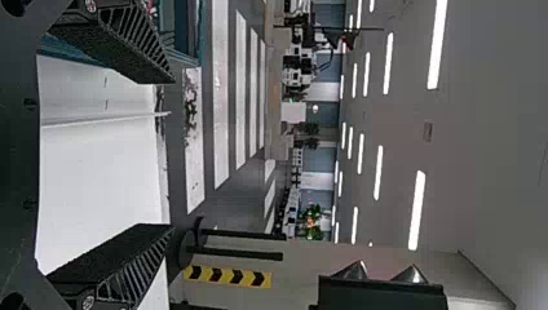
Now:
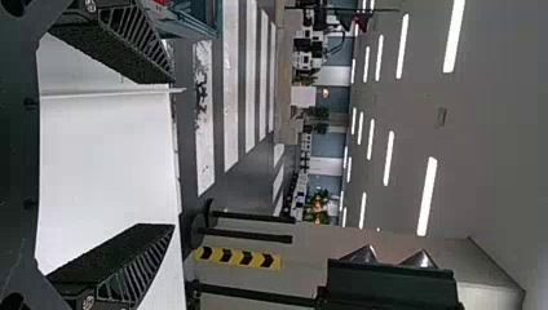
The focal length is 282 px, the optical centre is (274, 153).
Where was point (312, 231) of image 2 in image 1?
[302, 248]
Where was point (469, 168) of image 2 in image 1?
[456, 182]
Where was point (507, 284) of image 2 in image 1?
[497, 298]
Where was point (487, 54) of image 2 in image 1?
[468, 72]
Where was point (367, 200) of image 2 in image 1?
[359, 215]
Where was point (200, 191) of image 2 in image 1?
[190, 209]
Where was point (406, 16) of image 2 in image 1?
[390, 35]
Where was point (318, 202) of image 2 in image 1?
[310, 217]
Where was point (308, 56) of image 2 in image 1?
[297, 72]
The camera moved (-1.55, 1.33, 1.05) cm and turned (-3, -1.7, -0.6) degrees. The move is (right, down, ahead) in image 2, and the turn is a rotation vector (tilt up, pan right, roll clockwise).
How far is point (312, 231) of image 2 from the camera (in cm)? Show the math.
In image 1: (302, 248)
Lens distortion: small
With the camera's turn undone = (302, 248) rotated by (3, 1.7, 0.6) degrees = (309, 232)
Disparity in x = 309 − 312 = -3 px, too small to triangulate
Estimated depth ≈ 298.4 cm
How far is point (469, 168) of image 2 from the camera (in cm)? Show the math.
In image 1: (456, 182)
Lens distortion: small
With the camera's turn undone = (456, 182) rotated by (3, 1.7, 0.6) degrees = (467, 170)
Disparity in x = 467 − 469 = -2 px, too small to triangulate
Estimated depth ≈ 297.9 cm
